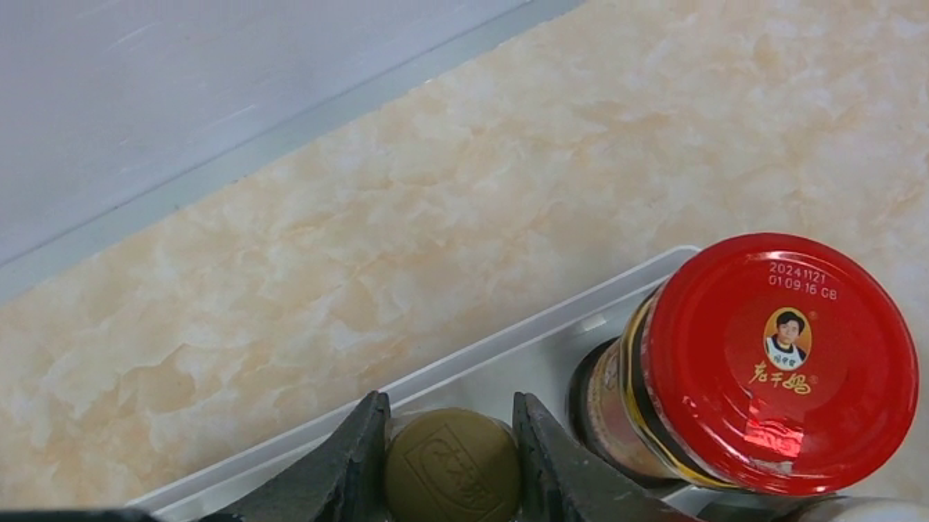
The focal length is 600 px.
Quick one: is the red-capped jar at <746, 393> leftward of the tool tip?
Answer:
No
